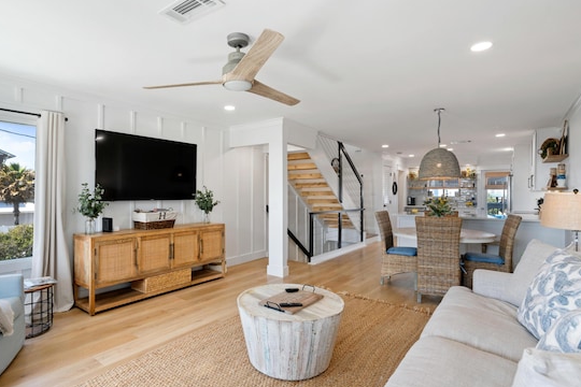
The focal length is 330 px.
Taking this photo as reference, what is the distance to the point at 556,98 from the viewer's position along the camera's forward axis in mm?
4192

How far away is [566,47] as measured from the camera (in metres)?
2.75

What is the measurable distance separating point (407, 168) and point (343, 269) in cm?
775

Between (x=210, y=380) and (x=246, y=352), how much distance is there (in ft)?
1.50

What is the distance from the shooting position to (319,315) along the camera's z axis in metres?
2.23

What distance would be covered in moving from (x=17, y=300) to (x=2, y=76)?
7.18 ft

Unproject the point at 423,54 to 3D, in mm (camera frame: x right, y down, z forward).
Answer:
(1088, -1149, 2808)

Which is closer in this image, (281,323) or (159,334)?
(281,323)

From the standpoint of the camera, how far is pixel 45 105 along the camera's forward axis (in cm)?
342

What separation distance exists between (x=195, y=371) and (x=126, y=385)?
44 centimetres

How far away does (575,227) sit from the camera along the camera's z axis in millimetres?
2633

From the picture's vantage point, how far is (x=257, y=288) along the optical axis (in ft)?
9.00

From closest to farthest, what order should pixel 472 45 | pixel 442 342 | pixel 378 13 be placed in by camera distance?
pixel 442 342
pixel 378 13
pixel 472 45

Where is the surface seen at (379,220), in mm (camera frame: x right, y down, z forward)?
(1174, 368, 4511)

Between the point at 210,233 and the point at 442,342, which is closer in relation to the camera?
the point at 442,342

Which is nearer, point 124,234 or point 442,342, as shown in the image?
point 442,342

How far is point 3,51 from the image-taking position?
2548 mm

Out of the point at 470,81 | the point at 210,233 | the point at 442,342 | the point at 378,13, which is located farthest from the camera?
the point at 210,233

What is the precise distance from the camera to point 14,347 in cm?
236

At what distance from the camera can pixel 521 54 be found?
2.85 meters

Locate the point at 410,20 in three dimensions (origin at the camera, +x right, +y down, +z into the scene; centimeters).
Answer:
(79, -115, 226)

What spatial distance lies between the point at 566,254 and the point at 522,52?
169 centimetres

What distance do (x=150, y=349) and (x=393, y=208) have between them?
9.26 metres
